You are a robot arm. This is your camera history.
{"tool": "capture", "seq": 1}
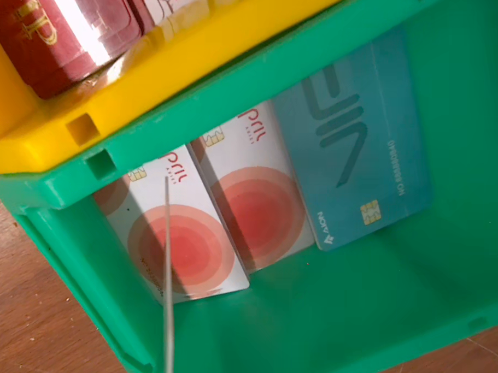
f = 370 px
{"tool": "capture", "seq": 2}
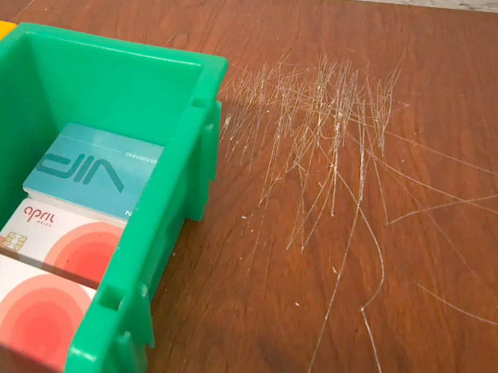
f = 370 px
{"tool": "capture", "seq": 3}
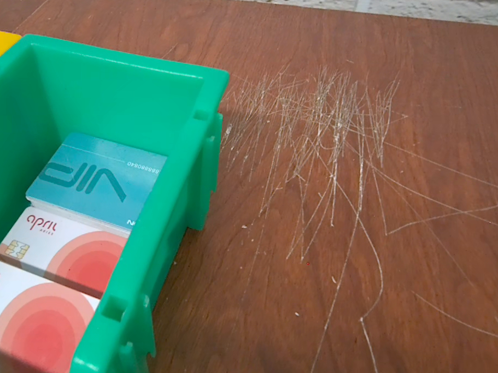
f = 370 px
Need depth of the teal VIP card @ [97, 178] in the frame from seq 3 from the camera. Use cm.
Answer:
20.1 cm
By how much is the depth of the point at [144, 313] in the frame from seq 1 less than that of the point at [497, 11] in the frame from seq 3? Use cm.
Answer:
24.3 cm
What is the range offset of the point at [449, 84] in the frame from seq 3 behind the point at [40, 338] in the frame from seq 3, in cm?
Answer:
19.5 cm
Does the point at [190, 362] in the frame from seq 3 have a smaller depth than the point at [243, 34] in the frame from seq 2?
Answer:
yes
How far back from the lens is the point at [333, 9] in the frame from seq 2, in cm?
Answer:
39.4 cm
